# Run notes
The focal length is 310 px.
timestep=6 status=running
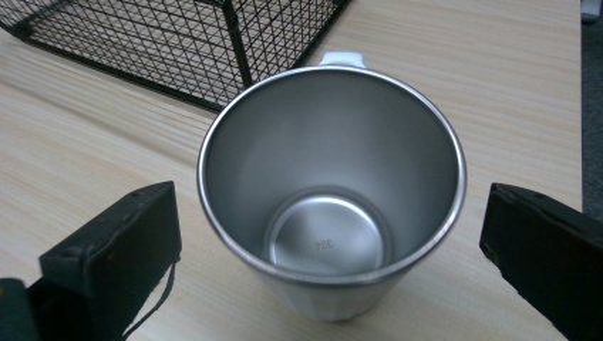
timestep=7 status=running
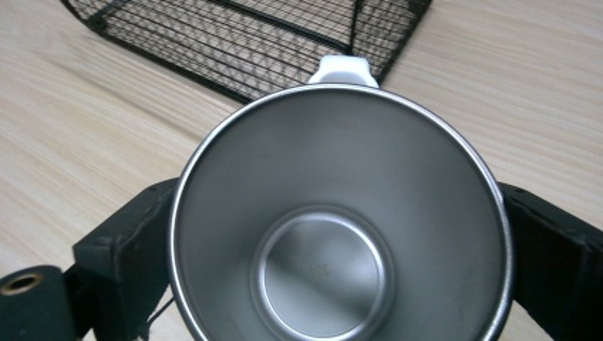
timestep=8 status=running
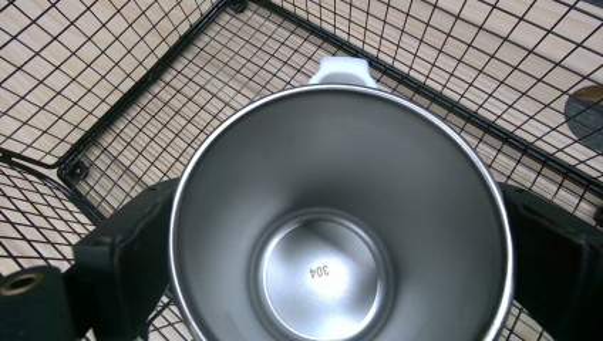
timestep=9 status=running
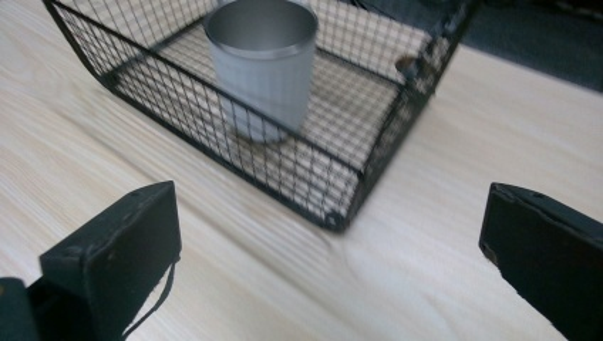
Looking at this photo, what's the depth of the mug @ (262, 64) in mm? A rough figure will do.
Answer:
230 mm.
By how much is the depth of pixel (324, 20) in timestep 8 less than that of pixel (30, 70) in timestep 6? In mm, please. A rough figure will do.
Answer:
71 mm.
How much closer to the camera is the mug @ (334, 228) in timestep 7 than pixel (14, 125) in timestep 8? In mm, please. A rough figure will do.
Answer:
125 mm.
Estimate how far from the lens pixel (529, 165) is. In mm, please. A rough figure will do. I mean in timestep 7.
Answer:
230 mm.
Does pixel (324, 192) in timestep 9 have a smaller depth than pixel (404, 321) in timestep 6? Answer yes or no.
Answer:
No.
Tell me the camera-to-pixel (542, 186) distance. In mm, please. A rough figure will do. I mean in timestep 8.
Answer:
188 mm.
